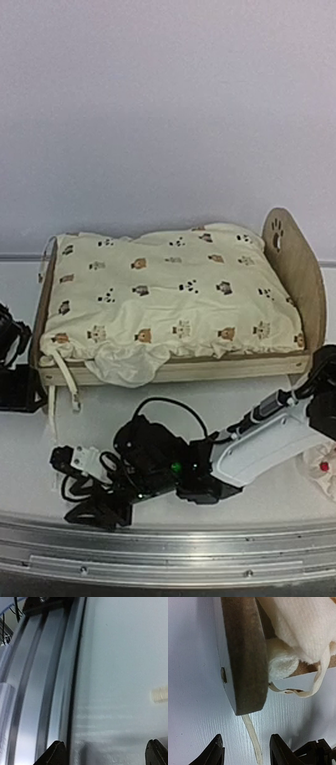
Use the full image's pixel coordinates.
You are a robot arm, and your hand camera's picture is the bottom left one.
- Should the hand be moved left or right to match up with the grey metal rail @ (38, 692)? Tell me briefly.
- The lateral correction needed for the grey metal rail @ (38, 692) is to the left.
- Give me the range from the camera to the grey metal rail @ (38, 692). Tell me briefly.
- Along the camera's viewing axis, the grey metal rail @ (38, 692) is 0.135 m out.
